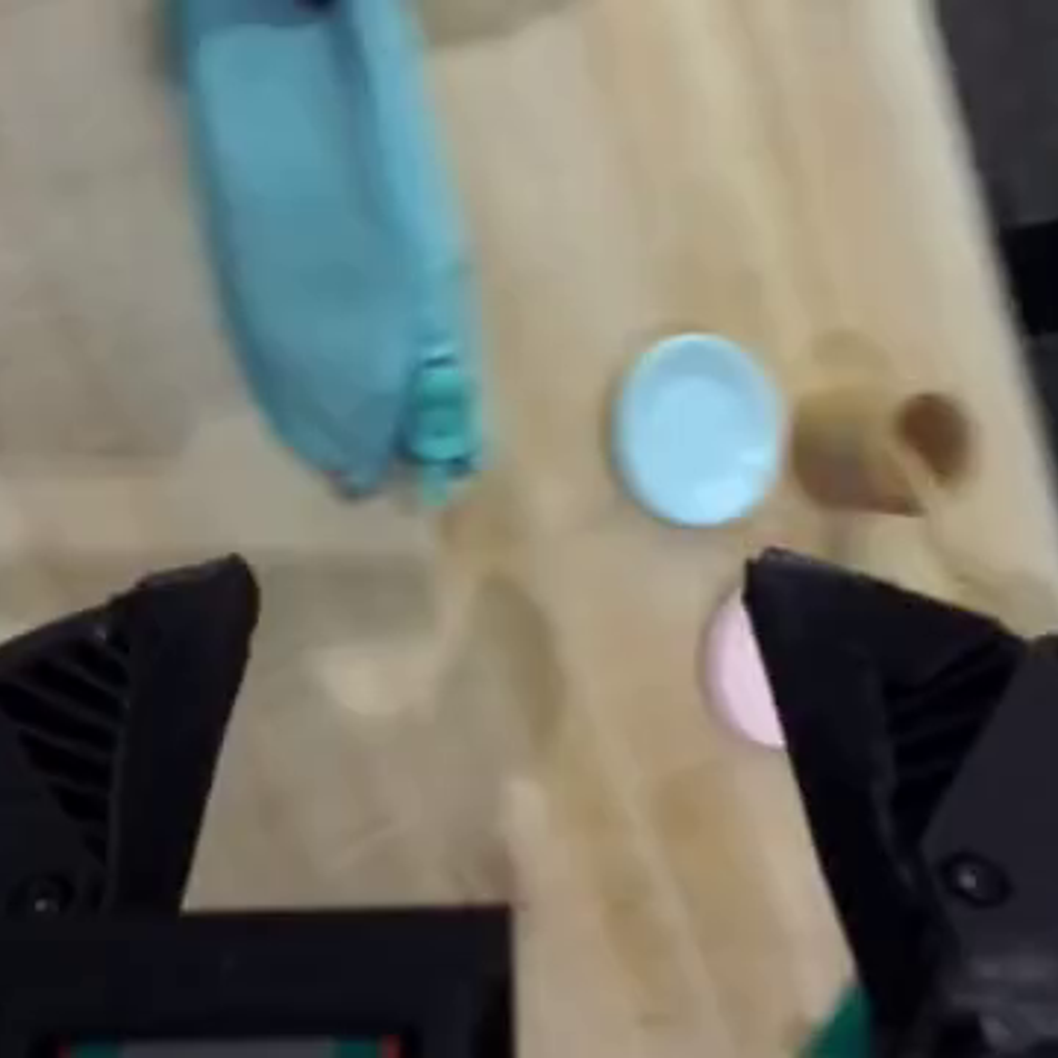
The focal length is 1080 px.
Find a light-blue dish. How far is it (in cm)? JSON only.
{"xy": [700, 401], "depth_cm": 45.2}
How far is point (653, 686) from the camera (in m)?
0.461
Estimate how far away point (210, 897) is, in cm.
39.8
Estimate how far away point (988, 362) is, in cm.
52.4
